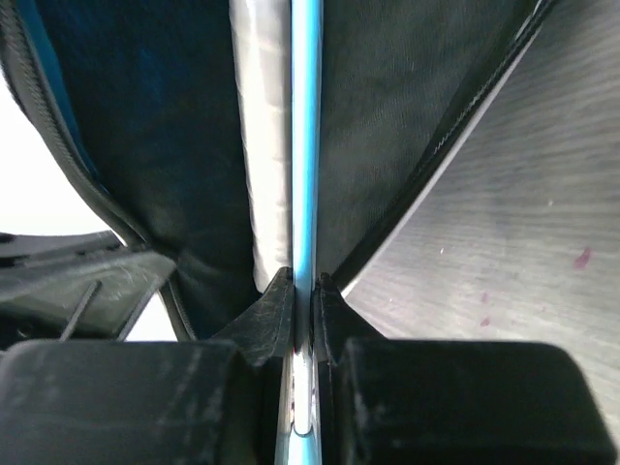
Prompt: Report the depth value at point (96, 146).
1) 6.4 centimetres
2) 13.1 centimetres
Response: 2)

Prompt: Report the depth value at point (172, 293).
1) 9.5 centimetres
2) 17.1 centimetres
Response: 2)

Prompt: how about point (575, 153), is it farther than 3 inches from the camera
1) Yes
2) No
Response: 1)

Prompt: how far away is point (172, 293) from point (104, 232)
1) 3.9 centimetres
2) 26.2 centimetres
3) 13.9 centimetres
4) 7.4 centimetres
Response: 1)

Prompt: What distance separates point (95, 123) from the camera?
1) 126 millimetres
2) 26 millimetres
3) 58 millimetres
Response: 1)

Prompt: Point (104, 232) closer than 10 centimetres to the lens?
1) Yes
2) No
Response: 2)

